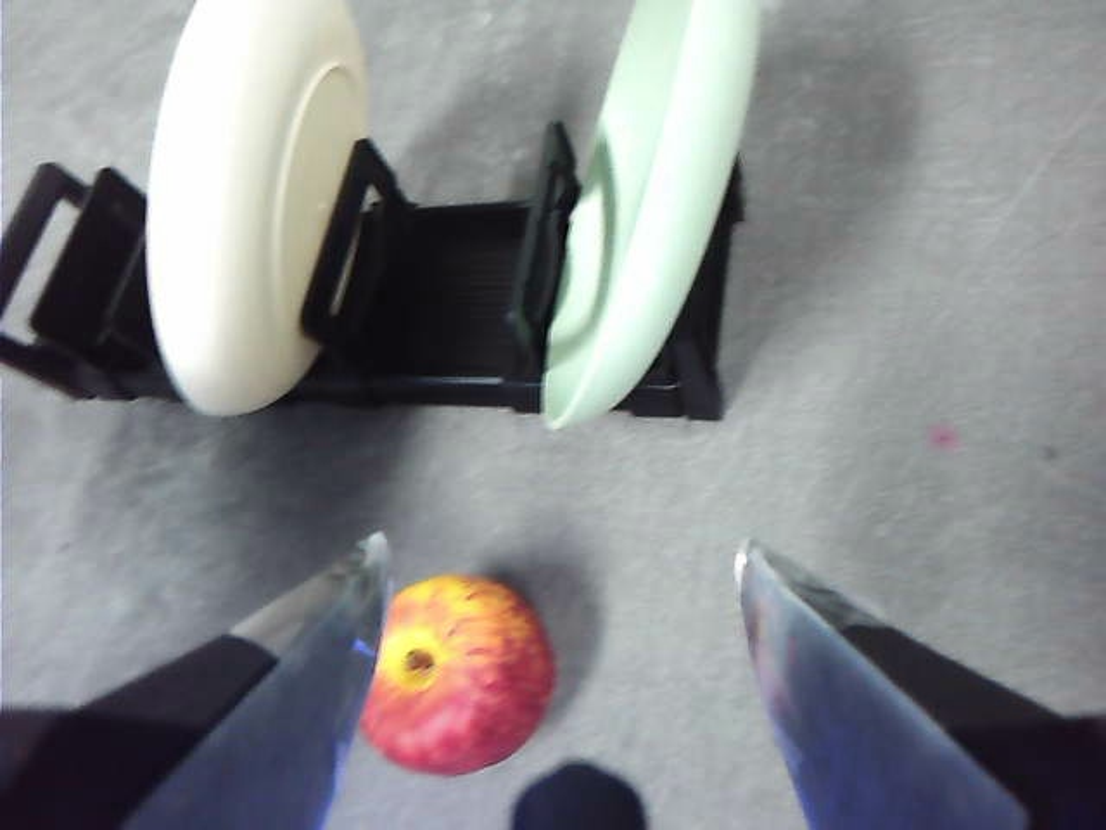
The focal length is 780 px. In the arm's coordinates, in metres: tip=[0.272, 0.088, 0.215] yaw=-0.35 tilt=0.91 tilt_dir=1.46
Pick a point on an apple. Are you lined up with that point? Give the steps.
Apple: pixel (460, 670)
Where the gripper would land if it went straight down: (720, 741)
Error right in the picture ≈ -0.081 m
Error up in the picture ≈ 0.018 m
Picture right, in the arm's axes = (cos(yaw), sin(yaw)) = (cos(-0.35), sin(-0.35)) = (0.939, -0.343)
Picture up, in the arm's axes = (-sin(yaw), cos(yaw)) = (0.343, 0.939)
Move = error right × picture right + error up × picture up = -0.081 × (0.939, -0.343) + 0.018 × (0.343, 0.939) = (-0.070, 0.045) m
Target = tip + move = (0.272, 0.088) + (-0.070, 0.045) = (0.202, 0.133) m
Distance to move = √((-0.070)² + 0.045²) = 0.083 m
Lined up (within 0.02 m)? 0.083 ≥ 0.02, so no
